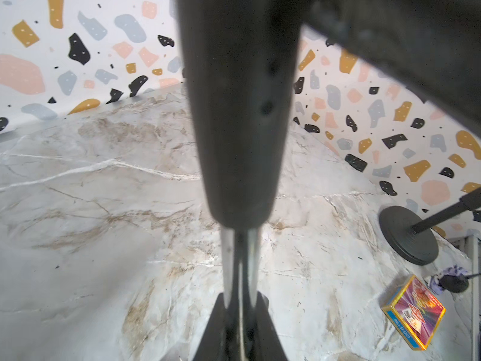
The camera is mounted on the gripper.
Operator: what sideways move puts the gripper in line with the small colourful card (centimetres)?
Robot: 26.4 right
Operator: How far in front of the tool tip does the small colourful card sit along the approach axis, ignoring sideways offset (centimetres)? Digits only.
Robot: 13.1
